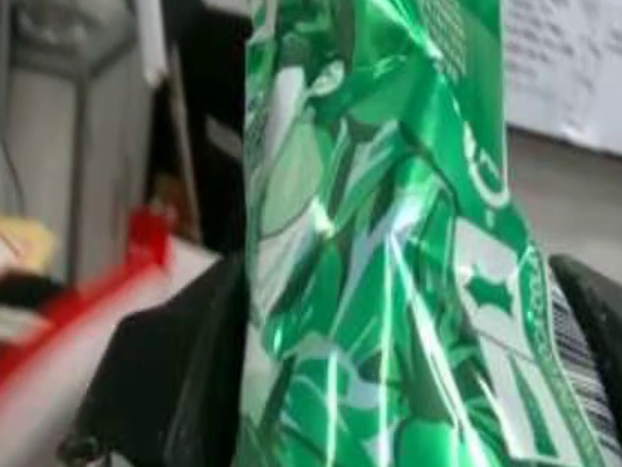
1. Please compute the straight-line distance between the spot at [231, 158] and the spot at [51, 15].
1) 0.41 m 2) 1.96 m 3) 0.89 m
3
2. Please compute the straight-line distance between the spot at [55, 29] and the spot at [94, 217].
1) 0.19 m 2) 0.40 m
2
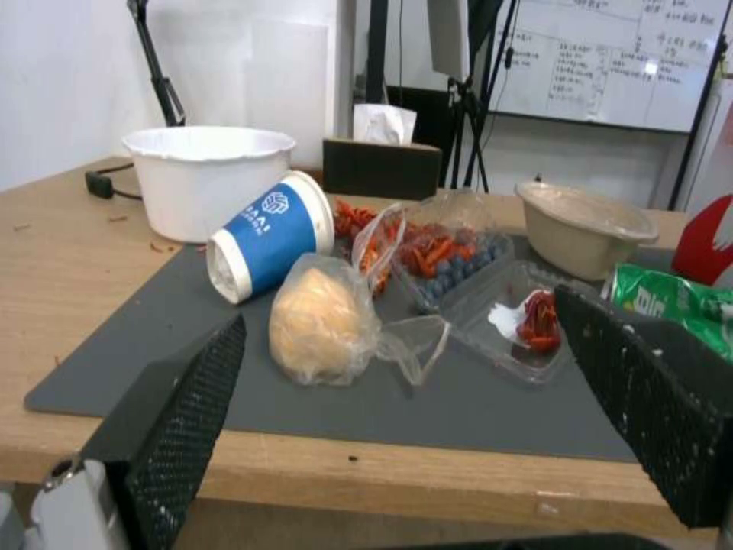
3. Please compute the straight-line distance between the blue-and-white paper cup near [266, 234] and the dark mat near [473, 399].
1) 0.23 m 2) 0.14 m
1
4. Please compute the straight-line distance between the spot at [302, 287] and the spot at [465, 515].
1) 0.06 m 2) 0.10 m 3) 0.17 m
3
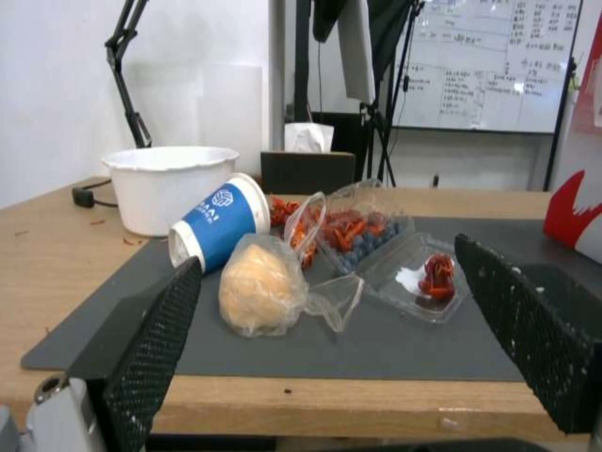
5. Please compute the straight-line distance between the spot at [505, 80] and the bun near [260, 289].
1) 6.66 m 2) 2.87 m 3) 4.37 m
2
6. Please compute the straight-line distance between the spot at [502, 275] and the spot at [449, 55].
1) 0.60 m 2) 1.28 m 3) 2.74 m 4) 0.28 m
3
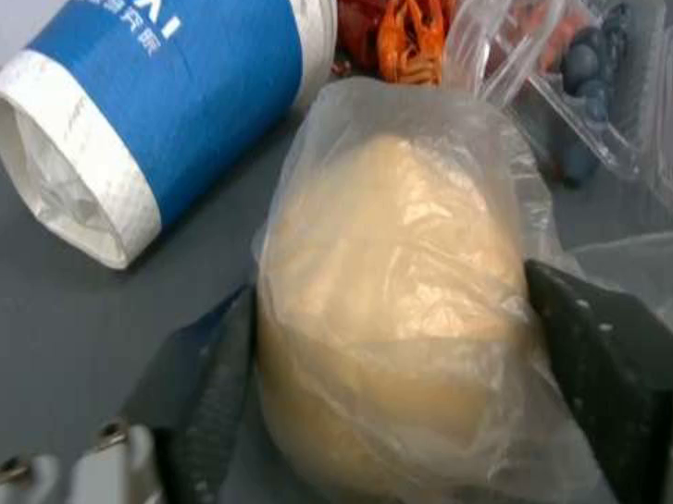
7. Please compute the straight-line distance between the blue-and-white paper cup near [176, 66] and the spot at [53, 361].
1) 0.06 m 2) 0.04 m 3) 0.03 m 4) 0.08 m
4
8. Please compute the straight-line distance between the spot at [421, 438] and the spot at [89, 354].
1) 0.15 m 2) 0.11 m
2
